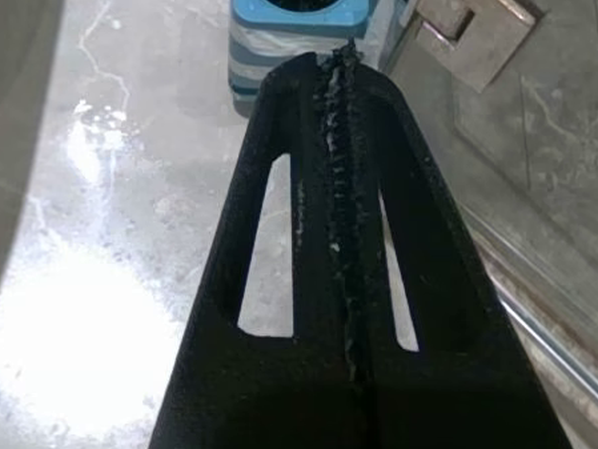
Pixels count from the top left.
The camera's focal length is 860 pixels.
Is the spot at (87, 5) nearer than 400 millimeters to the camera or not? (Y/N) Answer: N
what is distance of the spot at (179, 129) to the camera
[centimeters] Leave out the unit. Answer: 75.8
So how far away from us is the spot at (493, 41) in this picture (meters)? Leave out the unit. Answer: 0.473
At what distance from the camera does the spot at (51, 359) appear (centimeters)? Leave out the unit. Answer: 69.0
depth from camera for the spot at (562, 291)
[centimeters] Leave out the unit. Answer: 68.9
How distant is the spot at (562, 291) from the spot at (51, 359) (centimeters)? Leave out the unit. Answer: 40.6
